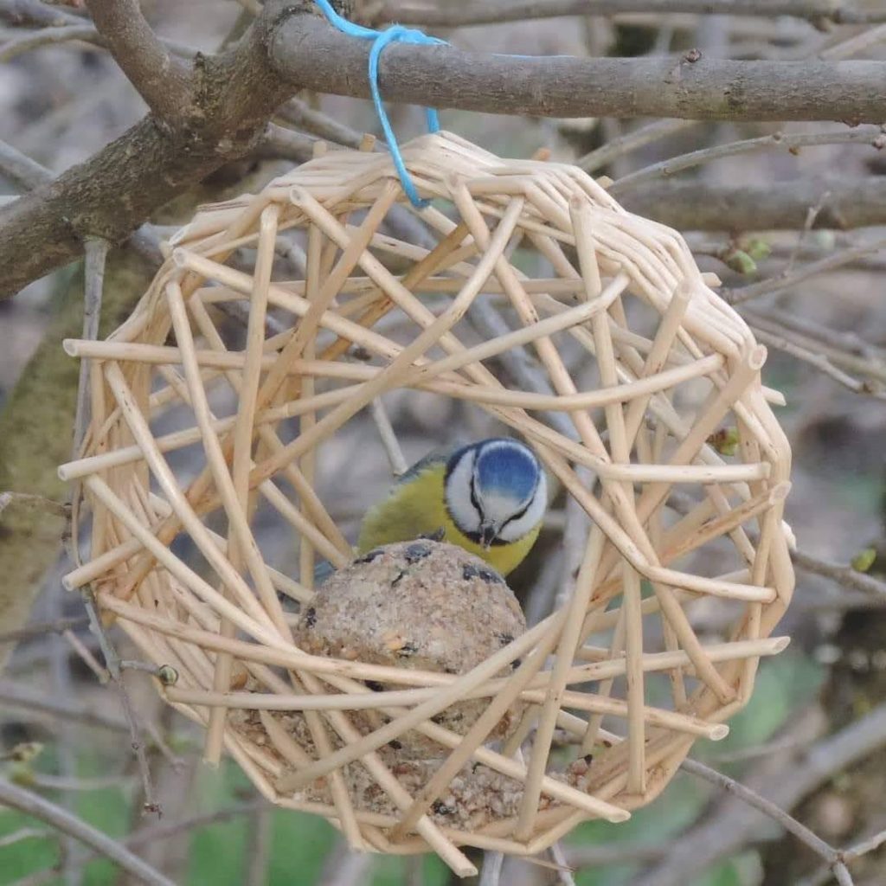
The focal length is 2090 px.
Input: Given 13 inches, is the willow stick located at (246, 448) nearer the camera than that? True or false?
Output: False.
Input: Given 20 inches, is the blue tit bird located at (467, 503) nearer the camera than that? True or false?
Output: False.
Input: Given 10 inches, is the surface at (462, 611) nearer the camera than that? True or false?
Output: False.
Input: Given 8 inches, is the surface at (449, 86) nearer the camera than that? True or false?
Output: False.
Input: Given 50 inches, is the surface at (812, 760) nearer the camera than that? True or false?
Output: True.
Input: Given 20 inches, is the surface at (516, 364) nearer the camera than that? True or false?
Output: False.
